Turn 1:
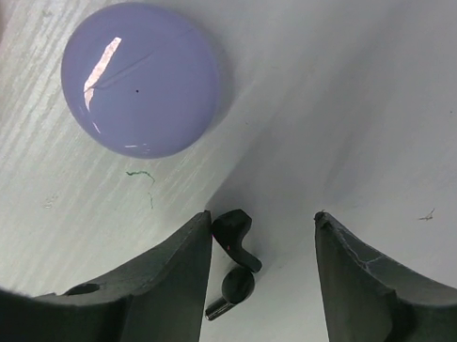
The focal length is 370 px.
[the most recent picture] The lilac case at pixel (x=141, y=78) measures 48 millimeters across.
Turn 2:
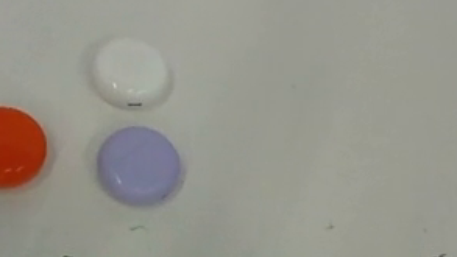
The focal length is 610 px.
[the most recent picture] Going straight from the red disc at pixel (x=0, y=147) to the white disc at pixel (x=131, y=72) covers 92 millimeters.
